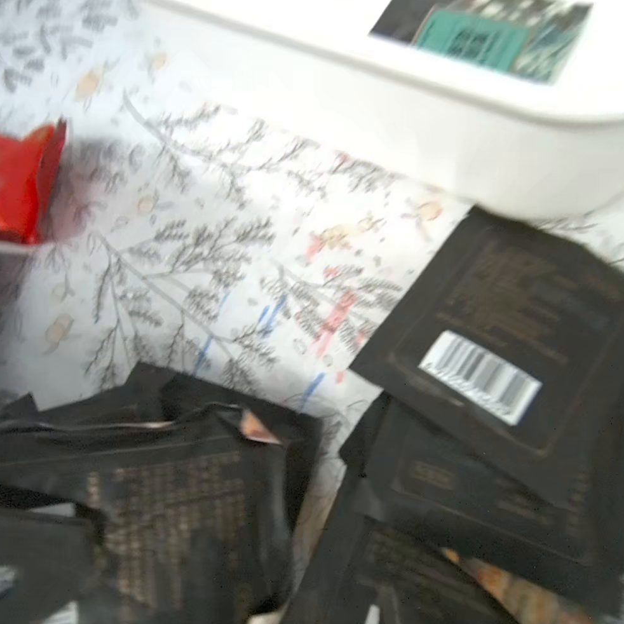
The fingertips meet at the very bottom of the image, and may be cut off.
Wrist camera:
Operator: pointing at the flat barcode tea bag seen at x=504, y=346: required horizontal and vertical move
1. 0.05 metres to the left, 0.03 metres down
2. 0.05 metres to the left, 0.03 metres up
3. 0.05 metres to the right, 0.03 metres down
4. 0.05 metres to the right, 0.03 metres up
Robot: 4.
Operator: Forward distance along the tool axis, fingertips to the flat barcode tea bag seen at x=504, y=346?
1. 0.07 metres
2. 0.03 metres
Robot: 1.
